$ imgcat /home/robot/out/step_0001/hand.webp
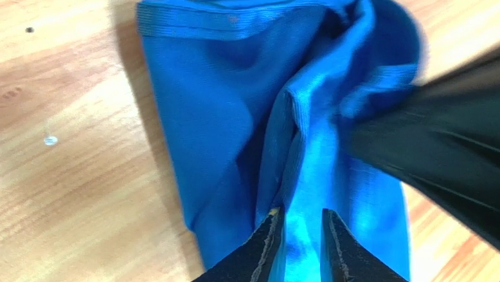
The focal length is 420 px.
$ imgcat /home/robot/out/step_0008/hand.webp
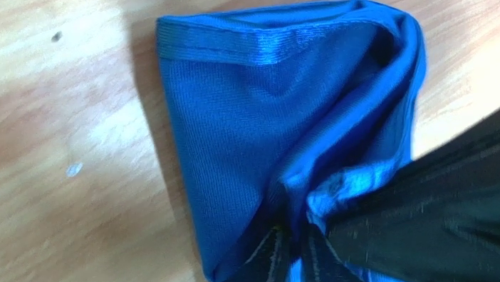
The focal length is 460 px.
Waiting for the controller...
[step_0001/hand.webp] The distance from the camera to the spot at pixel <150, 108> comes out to 6 in.
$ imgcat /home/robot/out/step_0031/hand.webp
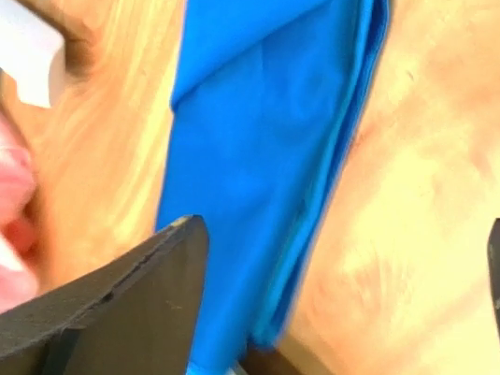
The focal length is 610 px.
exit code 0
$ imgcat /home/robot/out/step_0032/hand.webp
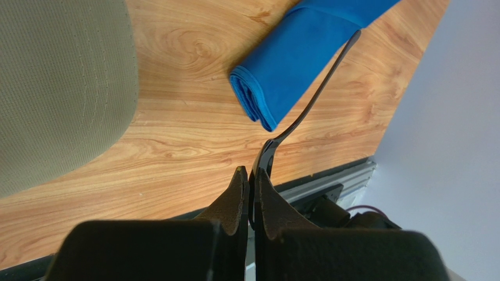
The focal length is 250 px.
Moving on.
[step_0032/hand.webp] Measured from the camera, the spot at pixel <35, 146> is 5 in away.
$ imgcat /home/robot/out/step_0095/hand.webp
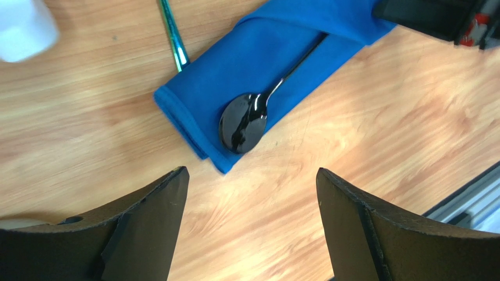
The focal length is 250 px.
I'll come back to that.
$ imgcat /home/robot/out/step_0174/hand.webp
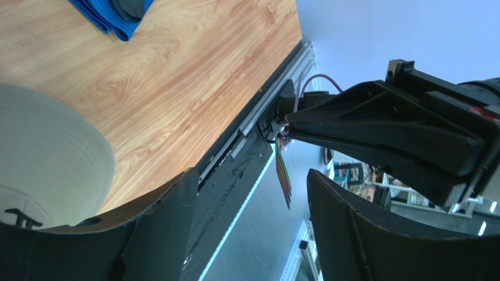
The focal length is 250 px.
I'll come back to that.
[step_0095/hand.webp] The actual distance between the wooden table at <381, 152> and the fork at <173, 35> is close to 10 in.
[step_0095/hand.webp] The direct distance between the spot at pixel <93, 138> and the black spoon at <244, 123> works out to 4 in.
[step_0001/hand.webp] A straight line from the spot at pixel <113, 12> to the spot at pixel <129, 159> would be 2 in long.
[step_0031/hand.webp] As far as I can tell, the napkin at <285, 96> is 9 in from the camera.
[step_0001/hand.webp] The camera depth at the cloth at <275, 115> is 6 in.
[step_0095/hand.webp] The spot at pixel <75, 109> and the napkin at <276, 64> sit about 6 in from each other.
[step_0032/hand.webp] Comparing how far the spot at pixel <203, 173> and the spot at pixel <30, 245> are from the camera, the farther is the spot at pixel <203, 173>.
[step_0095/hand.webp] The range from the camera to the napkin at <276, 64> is 8 in.
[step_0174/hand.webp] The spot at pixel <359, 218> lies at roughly 3 in from the camera.
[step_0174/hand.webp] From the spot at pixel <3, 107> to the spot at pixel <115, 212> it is 7 in.
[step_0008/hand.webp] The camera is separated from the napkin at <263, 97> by 5 in.
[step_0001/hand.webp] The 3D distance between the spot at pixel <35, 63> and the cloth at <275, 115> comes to 3 in.
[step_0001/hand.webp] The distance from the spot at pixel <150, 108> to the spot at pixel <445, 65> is 6 in.
